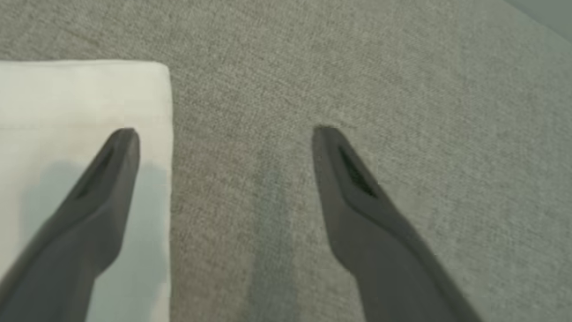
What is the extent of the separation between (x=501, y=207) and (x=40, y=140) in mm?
165

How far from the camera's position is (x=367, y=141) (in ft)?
0.524

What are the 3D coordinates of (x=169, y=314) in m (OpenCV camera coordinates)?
(-0.031, 0.041, 0.118)

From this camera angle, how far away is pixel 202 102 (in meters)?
0.132

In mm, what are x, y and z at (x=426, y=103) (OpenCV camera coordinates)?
(53, -23, 177)

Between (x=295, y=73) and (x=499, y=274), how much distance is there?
104 mm

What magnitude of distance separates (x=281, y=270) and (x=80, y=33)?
0.092 metres

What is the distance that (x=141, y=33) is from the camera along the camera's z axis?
4.95 inches

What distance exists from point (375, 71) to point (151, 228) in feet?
0.330

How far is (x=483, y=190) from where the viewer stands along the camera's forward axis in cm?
18.2

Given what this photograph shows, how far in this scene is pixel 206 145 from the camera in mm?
130

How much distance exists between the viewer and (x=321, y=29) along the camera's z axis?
0.160m

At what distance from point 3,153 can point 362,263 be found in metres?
0.089

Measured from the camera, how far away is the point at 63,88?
0.358ft

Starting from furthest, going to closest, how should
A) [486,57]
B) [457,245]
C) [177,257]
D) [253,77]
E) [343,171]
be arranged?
[486,57], [457,245], [253,77], [177,257], [343,171]

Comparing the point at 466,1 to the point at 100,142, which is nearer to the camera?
the point at 100,142

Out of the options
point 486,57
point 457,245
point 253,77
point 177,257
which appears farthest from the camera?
point 486,57

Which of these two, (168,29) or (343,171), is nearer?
(343,171)

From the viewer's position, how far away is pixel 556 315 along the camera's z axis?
0.189 meters

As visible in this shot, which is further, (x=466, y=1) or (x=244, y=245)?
(x=466, y=1)

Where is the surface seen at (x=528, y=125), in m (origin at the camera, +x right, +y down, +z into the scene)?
(0.101, -0.016, 0.204)

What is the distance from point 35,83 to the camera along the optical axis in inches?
4.19

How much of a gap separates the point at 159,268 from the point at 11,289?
5.6cm
